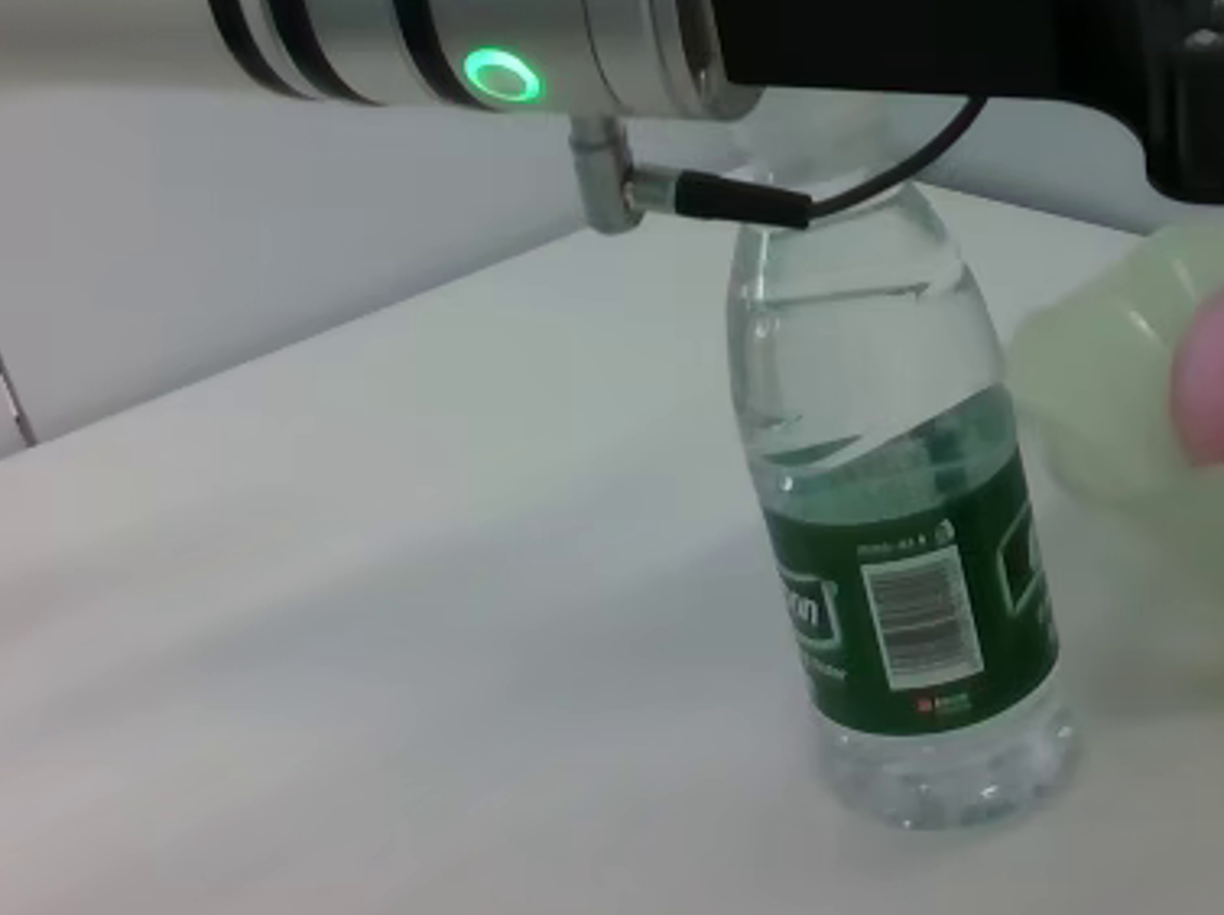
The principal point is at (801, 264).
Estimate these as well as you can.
Q1. What are the coordinates, in inches, of the bottle in a camera-centered frame with axes x right, y down, z forward?
A1. [0.8, 2.2, 16.3]

